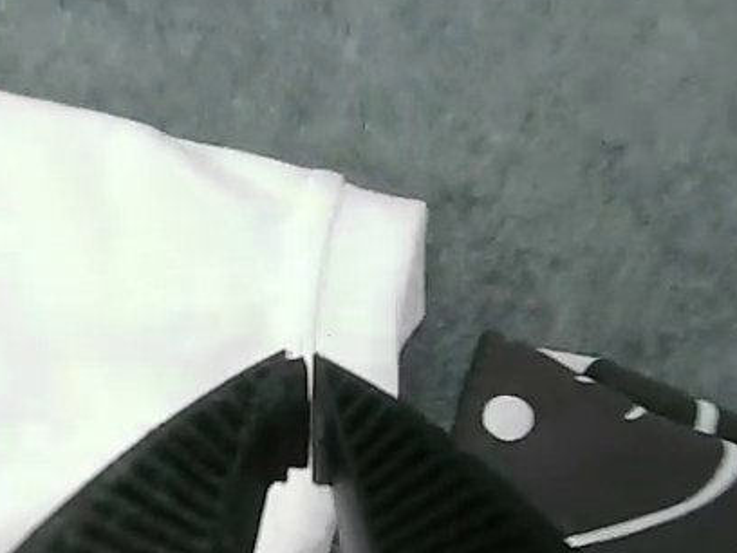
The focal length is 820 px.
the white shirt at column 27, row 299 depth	182 mm
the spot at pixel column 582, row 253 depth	202 mm
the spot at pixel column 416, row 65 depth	190 mm
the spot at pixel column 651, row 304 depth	206 mm
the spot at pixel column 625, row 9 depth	196 mm
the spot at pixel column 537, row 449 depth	185 mm
